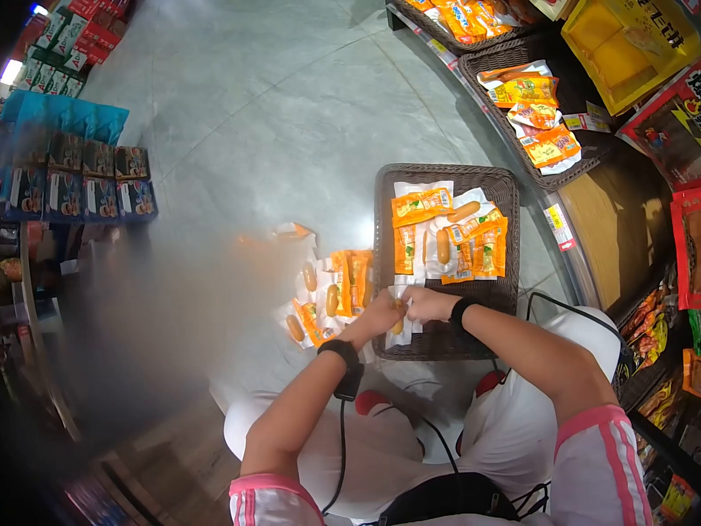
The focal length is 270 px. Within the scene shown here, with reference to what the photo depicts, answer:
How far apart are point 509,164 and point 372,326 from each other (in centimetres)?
47.6

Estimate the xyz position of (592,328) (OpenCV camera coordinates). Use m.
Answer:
(0.300, 0.088, 0.229)

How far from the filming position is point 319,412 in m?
0.30

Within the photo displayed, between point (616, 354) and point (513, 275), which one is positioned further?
point (513, 275)

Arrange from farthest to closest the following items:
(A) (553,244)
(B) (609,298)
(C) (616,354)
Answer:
(A) (553,244), (B) (609,298), (C) (616,354)

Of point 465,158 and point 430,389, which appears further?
point 430,389

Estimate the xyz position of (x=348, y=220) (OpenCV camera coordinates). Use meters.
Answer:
(-0.005, -0.094, 0.601)

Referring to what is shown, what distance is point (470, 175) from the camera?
1.576ft

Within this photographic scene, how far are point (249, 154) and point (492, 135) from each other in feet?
1.99

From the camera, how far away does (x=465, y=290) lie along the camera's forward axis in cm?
55.3

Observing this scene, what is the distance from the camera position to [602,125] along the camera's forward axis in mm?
334

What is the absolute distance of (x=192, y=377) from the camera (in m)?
0.71

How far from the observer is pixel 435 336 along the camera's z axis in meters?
0.55

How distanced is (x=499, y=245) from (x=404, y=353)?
292 millimetres

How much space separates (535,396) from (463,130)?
55.5 cm

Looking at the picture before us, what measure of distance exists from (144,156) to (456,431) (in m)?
1.31

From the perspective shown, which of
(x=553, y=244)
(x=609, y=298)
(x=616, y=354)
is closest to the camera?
(x=616, y=354)

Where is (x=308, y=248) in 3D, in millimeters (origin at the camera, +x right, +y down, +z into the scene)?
(-94, -33, 608)

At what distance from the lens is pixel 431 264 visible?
530 mm

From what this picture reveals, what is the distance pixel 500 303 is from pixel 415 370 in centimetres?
24.7

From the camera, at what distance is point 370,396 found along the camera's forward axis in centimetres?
61.6

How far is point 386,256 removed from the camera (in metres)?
0.54

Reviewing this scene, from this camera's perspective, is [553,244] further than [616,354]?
Yes
